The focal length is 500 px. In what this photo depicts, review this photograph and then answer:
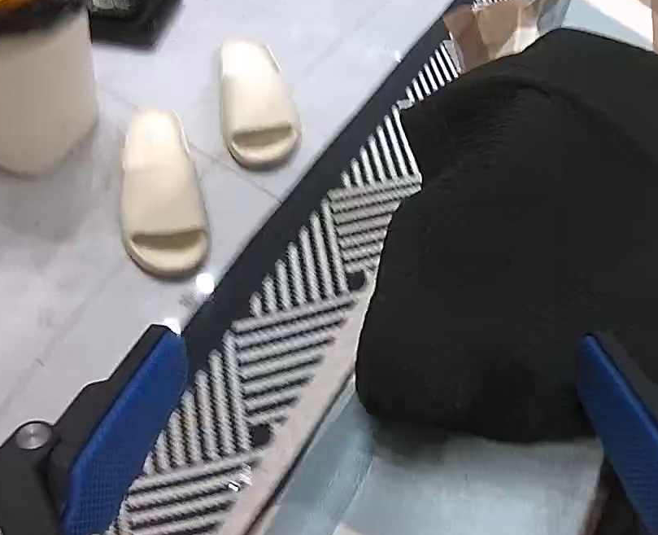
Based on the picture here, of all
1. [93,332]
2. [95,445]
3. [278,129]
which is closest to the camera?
[95,445]

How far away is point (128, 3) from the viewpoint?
98.5 cm

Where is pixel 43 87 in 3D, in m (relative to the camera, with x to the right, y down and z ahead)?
(-0.453, -0.259, 0.658)

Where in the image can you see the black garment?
(637, 234)

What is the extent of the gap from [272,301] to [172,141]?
0.327 meters

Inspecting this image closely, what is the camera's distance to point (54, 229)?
762 mm

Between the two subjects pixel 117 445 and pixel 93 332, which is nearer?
pixel 117 445

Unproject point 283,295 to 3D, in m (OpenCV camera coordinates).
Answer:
(-0.067, 0.041, 0.738)

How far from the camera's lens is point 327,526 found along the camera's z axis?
14.7cm

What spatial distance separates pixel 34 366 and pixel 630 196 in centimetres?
76.3

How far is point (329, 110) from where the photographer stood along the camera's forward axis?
3.228 feet

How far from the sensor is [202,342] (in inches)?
26.96

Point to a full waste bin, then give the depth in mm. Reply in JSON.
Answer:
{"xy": [10, 63], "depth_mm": 575}

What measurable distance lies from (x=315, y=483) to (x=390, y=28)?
1.208 metres

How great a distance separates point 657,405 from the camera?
79 mm

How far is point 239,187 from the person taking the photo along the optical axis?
862 mm

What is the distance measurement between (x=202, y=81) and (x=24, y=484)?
1.019 m

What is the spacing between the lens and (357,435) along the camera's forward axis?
0.162 m

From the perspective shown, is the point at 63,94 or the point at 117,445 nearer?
the point at 117,445

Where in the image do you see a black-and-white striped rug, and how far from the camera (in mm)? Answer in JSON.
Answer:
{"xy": [303, 299], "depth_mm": 738}
